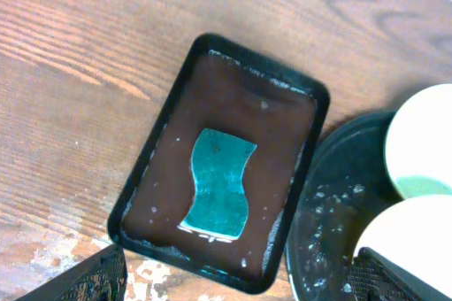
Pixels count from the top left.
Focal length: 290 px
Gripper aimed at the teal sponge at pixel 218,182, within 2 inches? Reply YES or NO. NO
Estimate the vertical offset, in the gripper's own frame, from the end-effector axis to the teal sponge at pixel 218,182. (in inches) The up/down offset of the teal sponge at pixel 218,182 from the tool axis, in gripper coordinates, is 4.2 inches down.
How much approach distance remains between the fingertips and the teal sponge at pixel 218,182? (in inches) The teal sponge at pixel 218,182 lies ahead of the gripper tips, along the gripper axis, by 9.0 inches.
